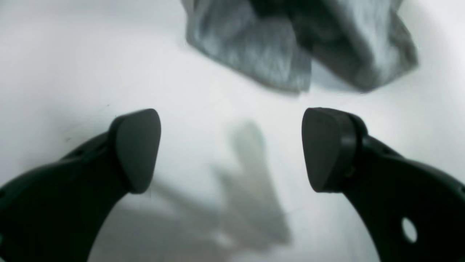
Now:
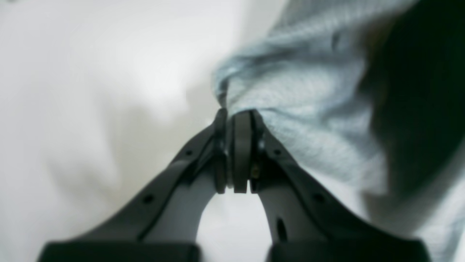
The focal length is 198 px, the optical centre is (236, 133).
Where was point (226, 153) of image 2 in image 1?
moved
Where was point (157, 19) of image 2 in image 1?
out of view
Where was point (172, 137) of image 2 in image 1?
[17, 56]
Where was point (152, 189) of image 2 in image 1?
on the gripper
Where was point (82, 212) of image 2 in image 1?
out of view
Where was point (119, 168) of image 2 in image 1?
out of view
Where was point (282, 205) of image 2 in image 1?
on the gripper
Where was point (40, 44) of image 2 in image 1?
out of view
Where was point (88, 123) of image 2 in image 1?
out of view
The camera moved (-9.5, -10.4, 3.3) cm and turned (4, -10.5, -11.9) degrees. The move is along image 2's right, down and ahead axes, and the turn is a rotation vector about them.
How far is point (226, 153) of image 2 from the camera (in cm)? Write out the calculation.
In image 1: it moved, so can't triangulate
Depth ≈ 9.8 cm
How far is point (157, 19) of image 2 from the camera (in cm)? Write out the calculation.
In image 1: out of view, so can't triangulate
Depth ≈ 22.9 cm
